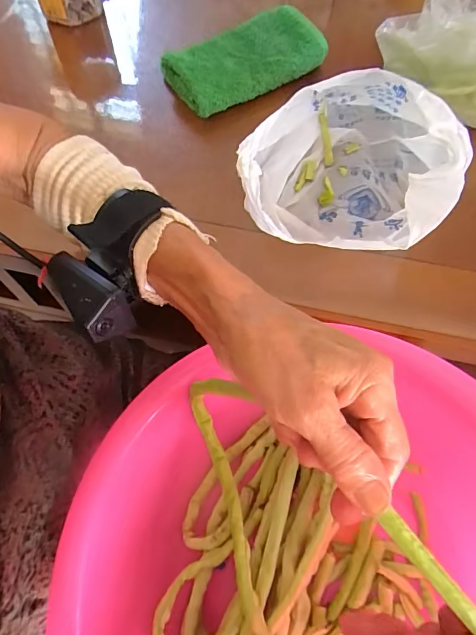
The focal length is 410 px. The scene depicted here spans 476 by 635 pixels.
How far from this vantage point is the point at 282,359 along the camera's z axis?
0.621 ft

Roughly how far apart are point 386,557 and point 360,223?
280mm

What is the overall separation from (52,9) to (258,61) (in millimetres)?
307

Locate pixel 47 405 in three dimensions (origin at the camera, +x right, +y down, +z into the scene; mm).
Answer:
(-140, 63, 308)

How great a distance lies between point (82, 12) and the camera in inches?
21.05

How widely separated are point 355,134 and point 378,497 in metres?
0.393

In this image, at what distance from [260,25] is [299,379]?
0.516 m

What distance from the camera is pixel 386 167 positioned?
1.459 ft

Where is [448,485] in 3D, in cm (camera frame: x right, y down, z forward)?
(13.9, 10.9, 28.9)

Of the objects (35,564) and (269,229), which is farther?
(269,229)

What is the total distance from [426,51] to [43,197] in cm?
44.1

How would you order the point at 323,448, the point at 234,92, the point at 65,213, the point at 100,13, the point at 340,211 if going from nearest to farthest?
the point at 323,448, the point at 65,213, the point at 340,211, the point at 234,92, the point at 100,13

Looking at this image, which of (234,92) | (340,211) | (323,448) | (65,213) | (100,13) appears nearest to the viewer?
(323,448)

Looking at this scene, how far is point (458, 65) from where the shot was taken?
0.445m

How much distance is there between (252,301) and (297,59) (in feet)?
1.405

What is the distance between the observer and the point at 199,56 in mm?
475

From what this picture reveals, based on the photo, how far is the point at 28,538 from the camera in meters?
0.288

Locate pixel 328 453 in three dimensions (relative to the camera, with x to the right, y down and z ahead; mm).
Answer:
(39, 58, 186)

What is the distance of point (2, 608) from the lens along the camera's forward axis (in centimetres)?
26.6

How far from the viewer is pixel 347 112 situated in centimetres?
46.0

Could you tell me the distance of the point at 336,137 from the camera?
447 millimetres

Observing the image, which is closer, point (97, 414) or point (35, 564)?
point (35, 564)

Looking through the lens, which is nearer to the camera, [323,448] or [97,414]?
[323,448]
